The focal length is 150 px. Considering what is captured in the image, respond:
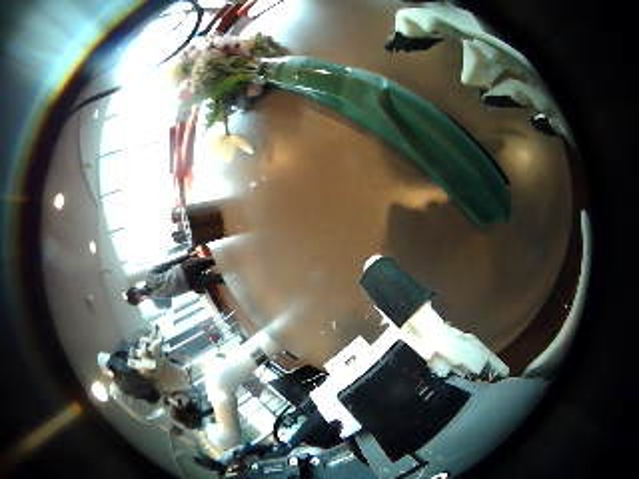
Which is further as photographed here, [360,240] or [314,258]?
[314,258]

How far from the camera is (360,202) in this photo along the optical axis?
13.5cm

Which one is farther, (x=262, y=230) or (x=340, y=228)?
(x=262, y=230)

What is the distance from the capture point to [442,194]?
0.299ft

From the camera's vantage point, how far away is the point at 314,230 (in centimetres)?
17.9

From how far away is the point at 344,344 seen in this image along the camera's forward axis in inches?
8.12

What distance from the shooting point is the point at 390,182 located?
4.48 inches

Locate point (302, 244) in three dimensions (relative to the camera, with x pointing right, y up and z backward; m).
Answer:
(-0.016, -0.011, -0.198)

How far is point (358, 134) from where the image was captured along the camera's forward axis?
116mm

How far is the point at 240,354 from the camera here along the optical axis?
0.361 m

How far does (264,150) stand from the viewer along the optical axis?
0.193m

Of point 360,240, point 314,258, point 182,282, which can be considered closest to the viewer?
point 360,240

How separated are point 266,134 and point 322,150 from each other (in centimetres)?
10.1

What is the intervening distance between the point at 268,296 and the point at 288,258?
0.146 m

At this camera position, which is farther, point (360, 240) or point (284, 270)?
point (284, 270)

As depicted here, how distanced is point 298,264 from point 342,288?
7.2 centimetres

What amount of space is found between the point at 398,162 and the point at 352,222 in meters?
0.069

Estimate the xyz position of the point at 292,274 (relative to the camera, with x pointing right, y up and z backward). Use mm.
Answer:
(-34, -60, -230)

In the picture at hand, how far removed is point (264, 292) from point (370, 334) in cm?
23.6

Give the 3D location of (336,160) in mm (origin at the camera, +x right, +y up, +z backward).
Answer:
(21, 73, -137)

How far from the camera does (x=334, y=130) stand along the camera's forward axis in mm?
128

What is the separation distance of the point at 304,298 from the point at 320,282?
2.19 inches

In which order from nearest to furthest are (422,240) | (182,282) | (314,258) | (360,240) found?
(422,240) < (360,240) < (314,258) < (182,282)
